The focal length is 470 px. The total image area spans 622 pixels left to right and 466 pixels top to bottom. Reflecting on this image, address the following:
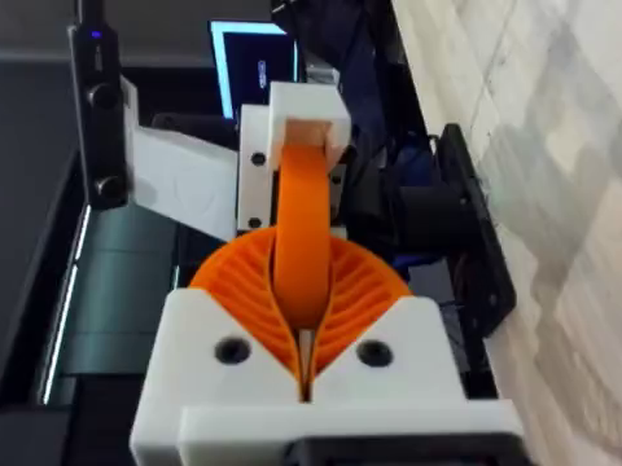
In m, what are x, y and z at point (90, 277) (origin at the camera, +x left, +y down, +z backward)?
(1.629, 0.330, -3.424)

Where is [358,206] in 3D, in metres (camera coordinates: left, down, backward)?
(-0.034, -0.019, -0.346)

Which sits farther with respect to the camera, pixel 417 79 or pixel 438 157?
pixel 417 79

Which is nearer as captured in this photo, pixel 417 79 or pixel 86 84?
pixel 86 84

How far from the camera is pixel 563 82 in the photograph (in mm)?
303

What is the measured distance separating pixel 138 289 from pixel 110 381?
1945 mm

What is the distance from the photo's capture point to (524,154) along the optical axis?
34.8 cm

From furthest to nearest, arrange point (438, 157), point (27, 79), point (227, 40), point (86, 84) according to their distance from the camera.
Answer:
point (27, 79) → point (227, 40) → point (438, 157) → point (86, 84)

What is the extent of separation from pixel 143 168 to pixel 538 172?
27.1 centimetres

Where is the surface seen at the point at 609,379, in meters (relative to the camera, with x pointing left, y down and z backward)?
(-0.155, 0.077, -0.255)

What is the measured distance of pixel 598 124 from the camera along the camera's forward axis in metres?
0.270

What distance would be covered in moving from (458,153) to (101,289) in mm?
3422

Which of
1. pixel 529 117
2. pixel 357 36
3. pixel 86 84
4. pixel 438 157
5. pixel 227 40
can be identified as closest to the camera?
pixel 86 84

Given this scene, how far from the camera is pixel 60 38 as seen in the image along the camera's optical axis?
3068mm

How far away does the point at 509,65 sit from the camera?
0.372 meters

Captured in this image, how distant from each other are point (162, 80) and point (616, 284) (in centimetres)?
384.8

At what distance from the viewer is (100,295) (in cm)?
337.2

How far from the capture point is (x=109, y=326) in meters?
3.271

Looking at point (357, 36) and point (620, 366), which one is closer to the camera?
point (620, 366)

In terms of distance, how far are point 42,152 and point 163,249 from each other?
45.98 inches

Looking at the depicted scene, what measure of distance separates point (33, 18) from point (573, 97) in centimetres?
352.1

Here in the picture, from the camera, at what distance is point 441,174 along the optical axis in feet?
1.592

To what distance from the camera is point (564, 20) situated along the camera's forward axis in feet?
0.994
